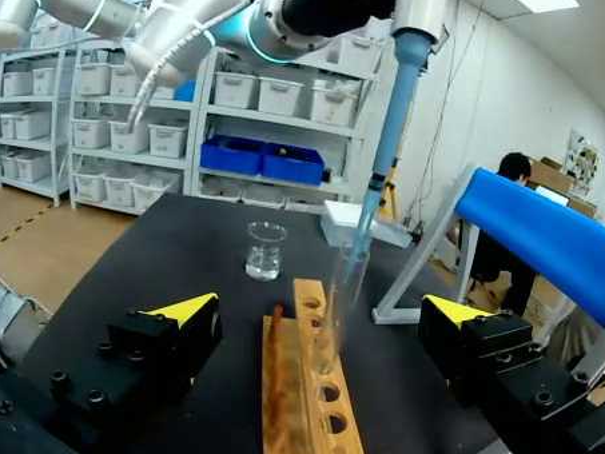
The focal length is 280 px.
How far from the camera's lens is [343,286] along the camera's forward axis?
0.18 metres

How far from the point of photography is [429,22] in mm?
102

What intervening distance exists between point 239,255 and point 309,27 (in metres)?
0.42

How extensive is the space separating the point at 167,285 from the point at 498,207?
0.47 meters

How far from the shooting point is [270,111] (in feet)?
5.82

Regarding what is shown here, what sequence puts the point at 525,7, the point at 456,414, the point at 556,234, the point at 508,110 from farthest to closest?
the point at 508,110, the point at 525,7, the point at 456,414, the point at 556,234

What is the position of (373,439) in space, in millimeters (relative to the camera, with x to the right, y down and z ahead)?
(69, 230, 231)

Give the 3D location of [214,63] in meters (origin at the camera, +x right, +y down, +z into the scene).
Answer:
(-0.601, -1.053, 1.564)

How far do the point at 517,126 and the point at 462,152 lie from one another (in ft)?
2.97

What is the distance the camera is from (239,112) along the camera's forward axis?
1735 mm

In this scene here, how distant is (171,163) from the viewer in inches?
72.88

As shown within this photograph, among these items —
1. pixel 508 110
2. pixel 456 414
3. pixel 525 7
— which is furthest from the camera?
pixel 508 110

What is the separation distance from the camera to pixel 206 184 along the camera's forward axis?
7.039ft

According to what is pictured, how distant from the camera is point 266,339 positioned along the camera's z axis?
34.0 centimetres

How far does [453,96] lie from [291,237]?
2.52 m

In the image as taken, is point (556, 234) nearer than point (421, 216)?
Yes

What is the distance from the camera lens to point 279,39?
10.30 inches

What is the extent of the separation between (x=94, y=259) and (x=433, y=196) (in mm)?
2984

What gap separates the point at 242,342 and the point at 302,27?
37.5 cm

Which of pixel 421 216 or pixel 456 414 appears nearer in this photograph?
pixel 456 414

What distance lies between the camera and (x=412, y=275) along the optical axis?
1.267 ft

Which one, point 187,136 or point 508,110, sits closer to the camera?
point 187,136

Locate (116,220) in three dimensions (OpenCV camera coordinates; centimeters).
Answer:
(-151.3, -1.3, 193.8)
